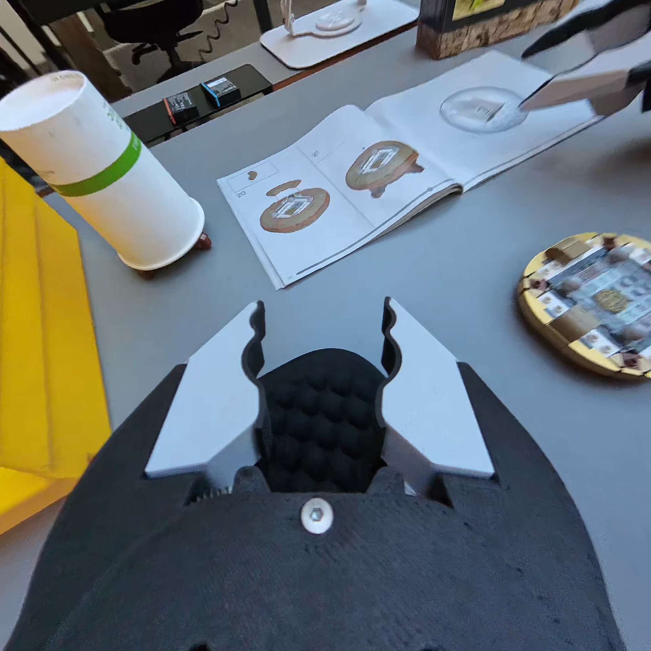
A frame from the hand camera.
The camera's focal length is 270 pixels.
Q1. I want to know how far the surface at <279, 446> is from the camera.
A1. approx. 162 millimeters

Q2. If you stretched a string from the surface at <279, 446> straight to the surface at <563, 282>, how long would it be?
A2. approx. 206 millimeters

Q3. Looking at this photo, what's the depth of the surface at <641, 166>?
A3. approx. 235 millimeters

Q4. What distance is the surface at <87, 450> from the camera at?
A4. approx. 170 millimeters

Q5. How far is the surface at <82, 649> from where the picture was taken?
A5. approx. 37 millimeters

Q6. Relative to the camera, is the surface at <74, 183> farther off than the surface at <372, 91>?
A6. no

